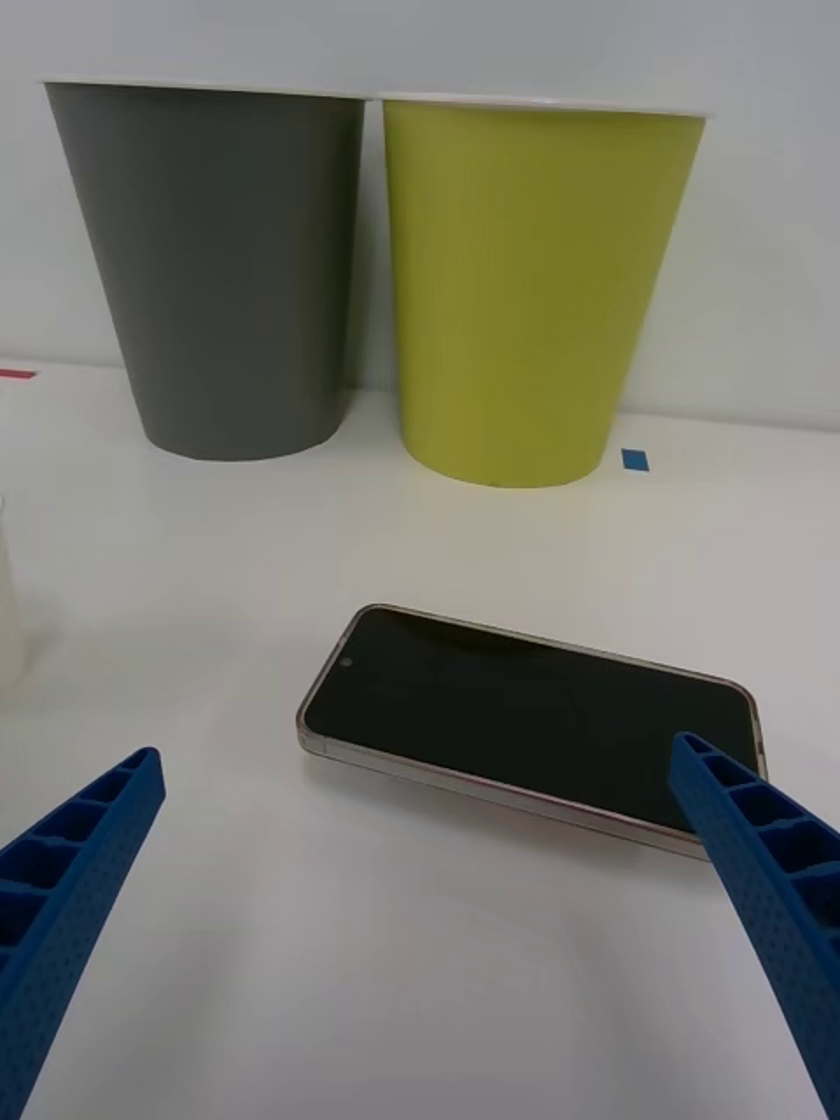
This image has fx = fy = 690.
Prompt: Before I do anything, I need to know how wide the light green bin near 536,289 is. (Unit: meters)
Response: ~0.167 m.

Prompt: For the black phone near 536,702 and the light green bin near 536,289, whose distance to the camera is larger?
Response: The light green bin.

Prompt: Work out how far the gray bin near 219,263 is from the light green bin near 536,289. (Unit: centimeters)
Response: ~19.4 cm.

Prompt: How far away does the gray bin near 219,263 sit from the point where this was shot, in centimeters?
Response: ~41.9 cm.

